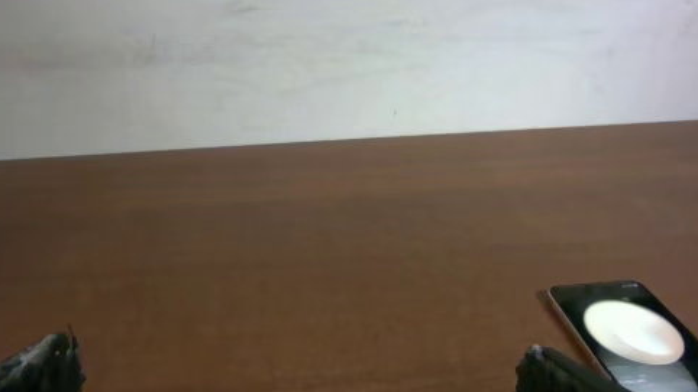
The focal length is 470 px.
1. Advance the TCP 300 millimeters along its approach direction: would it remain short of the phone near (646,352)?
no
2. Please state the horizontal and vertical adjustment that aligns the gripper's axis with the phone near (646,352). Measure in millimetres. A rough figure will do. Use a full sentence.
Move the gripper 216 millimeters to the right and 145 millimeters down.
